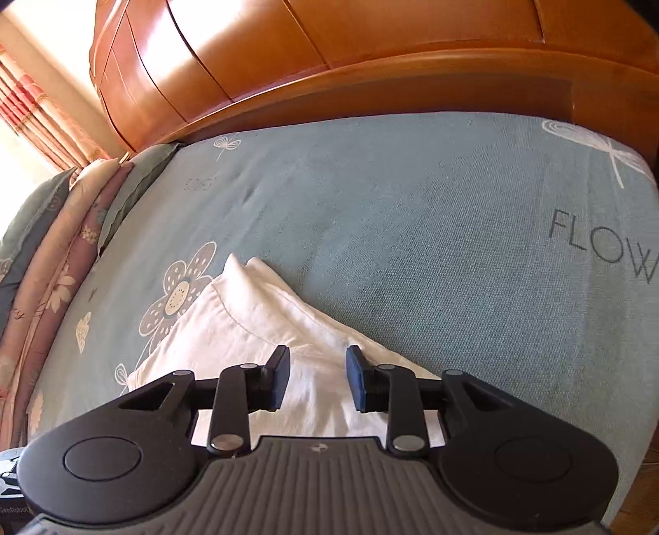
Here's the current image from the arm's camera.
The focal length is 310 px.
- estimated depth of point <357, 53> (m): 0.258
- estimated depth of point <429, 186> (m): 0.208
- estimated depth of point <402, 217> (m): 0.207
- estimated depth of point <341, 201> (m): 0.251
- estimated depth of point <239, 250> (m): 0.301
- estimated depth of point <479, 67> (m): 0.179
